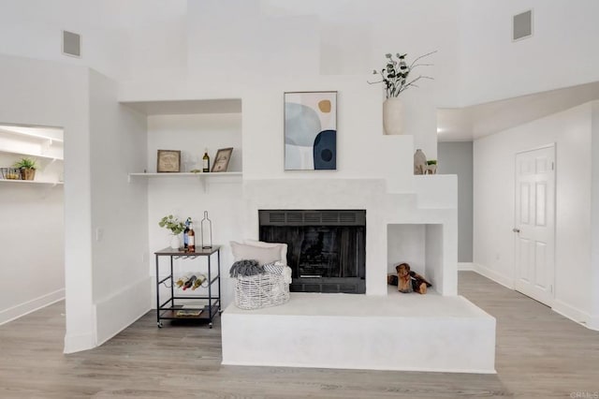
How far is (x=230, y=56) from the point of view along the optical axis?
10.9 feet

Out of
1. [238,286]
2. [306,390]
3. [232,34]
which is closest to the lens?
[306,390]

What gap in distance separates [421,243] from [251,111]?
88.9 inches

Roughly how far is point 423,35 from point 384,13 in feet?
1.61

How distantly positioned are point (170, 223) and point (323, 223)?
1.69m

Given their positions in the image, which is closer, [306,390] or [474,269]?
[306,390]

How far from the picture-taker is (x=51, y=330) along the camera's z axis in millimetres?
3346

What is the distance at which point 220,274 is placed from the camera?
3.82 metres

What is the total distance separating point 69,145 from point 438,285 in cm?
366

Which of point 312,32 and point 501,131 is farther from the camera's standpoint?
point 501,131

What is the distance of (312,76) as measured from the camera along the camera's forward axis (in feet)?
10.4

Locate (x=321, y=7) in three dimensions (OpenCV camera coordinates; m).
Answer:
(0.24, -2.13, 3.63)

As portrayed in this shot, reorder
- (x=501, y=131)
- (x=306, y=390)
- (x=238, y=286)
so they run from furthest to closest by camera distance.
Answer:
(x=501, y=131), (x=238, y=286), (x=306, y=390)

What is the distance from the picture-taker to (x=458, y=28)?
3.58m

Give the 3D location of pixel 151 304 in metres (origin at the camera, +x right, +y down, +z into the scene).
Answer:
(-1.76, 1.25, 3.89)

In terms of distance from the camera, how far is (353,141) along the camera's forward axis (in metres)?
3.16

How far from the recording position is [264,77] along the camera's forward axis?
3.27 meters

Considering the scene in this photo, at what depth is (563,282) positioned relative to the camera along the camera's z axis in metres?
3.74

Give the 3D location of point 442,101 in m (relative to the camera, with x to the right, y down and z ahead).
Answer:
(1.54, -1.05, 3.52)

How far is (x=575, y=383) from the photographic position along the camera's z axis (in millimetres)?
2393

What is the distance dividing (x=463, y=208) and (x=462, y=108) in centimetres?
268

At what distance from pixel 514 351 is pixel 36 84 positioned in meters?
4.77

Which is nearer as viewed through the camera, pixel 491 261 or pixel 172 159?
pixel 172 159
